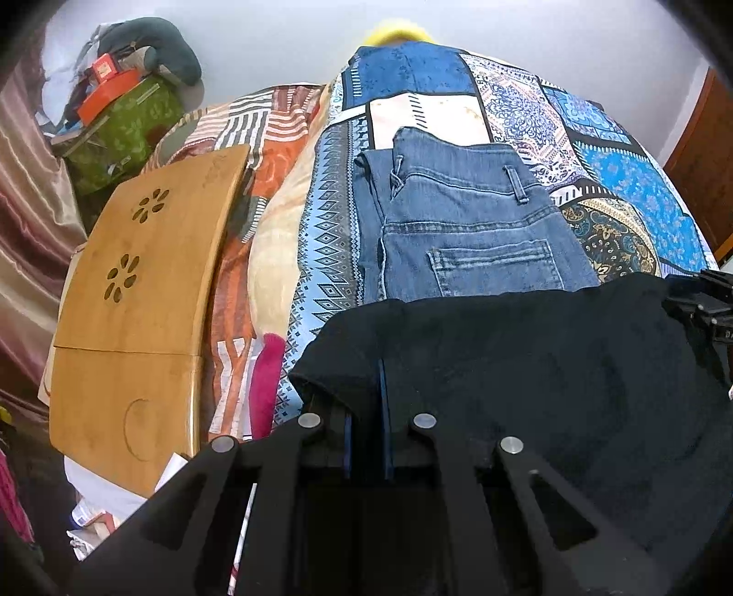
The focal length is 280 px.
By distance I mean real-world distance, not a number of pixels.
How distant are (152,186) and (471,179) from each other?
50.1 cm

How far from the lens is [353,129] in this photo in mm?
328

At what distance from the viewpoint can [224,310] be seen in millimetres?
294

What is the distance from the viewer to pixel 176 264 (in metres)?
0.282

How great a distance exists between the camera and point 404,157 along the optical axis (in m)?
0.257

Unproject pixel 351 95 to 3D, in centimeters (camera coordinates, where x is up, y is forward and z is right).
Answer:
(31.7, 36.2, -2.6)

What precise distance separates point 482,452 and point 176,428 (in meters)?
0.268

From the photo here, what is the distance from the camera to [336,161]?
317mm

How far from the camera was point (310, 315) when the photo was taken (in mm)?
205

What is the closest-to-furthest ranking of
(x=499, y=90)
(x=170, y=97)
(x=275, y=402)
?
1. (x=275, y=402)
2. (x=499, y=90)
3. (x=170, y=97)

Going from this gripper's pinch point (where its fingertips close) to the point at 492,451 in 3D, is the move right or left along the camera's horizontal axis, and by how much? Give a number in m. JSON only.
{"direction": "right", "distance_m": 0.036}

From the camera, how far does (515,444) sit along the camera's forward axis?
0.205 ft

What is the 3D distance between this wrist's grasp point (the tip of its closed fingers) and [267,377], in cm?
9.5

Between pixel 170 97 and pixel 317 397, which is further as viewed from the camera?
pixel 170 97

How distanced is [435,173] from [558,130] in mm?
297

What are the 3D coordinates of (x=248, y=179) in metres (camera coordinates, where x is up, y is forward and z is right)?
(0.216, 0.456, -0.219)

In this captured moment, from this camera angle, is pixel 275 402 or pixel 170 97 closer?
pixel 275 402

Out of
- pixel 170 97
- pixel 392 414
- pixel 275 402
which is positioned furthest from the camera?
pixel 170 97

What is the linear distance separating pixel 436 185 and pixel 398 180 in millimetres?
37

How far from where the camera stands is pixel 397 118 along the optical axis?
0.317 meters

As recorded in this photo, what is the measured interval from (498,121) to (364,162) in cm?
22.4

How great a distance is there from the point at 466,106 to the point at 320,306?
1.143ft

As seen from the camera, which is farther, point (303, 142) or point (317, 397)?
point (303, 142)

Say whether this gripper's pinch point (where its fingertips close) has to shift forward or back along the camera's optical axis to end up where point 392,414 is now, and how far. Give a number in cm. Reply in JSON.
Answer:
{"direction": "back", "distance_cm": 4.8}

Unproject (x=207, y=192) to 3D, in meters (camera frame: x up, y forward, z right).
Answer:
(0.150, 0.339, -0.231)

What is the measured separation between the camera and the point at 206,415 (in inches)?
9.36

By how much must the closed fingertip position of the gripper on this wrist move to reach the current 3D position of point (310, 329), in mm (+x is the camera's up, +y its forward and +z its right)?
(11, 69, -41)
